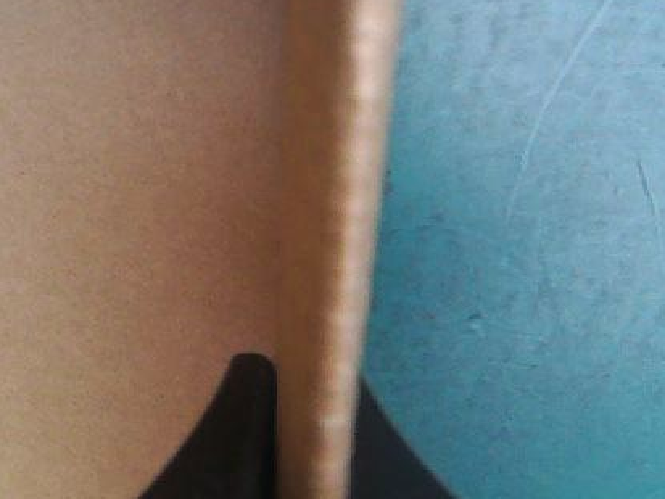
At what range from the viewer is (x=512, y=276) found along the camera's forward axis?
0.184 meters

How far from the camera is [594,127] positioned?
17.6cm

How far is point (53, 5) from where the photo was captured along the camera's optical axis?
164 millimetres

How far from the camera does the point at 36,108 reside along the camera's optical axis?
17.0 cm

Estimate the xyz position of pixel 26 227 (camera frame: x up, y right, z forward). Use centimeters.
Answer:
(0.5, -6.9, 17.7)

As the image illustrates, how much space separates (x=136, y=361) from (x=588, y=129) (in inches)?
4.49

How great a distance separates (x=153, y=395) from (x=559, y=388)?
94mm

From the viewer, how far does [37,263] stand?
17.9 centimetres

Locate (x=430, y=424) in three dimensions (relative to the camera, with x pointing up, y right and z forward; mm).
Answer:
(-41, 23, 193)

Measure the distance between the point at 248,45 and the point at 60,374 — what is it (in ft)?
0.291

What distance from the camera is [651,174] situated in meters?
0.178

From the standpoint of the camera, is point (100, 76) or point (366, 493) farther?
point (100, 76)

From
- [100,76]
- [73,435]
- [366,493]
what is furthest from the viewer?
[73,435]

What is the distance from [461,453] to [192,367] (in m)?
0.067

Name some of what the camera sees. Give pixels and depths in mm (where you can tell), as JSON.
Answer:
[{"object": "upright wall", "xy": [330, 177]}, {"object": "cover", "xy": [57, 177], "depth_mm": 174}]

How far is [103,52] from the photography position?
16.6cm

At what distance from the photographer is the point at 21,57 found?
0.549 ft
